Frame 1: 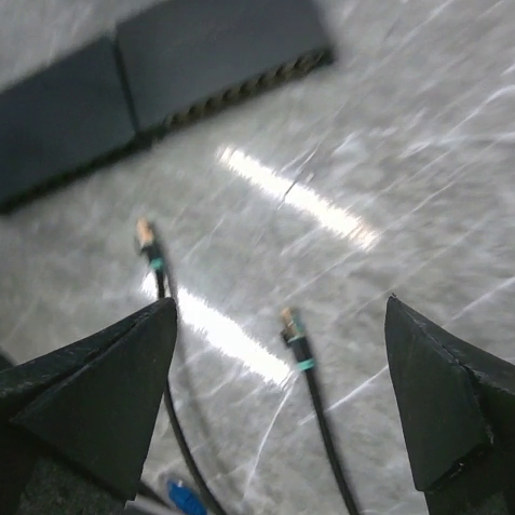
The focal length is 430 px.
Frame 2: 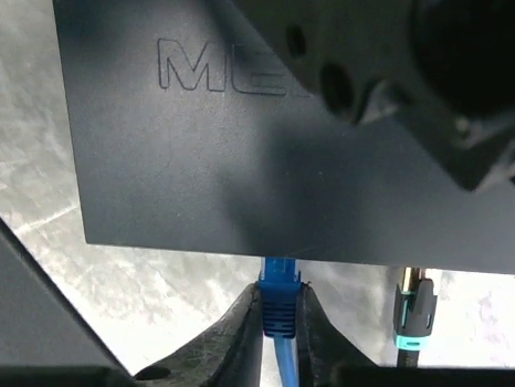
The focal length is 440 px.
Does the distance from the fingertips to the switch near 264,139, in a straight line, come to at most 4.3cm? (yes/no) No.
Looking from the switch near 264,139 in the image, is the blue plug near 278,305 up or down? Down.
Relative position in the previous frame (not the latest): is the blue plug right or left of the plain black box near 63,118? Right.
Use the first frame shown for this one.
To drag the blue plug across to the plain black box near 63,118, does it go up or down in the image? Up.
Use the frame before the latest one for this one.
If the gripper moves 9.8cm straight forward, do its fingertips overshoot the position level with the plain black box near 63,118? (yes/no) No.
